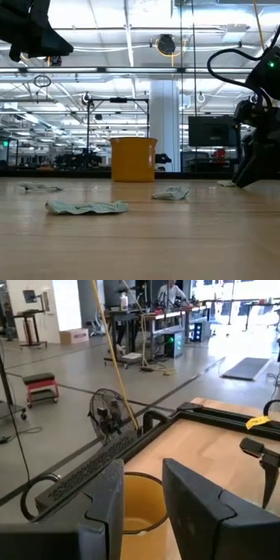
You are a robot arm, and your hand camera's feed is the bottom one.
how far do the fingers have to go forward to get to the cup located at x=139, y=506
About 23.1 centimeters.
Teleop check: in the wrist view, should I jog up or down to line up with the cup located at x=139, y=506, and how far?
Down 20.5 centimeters.
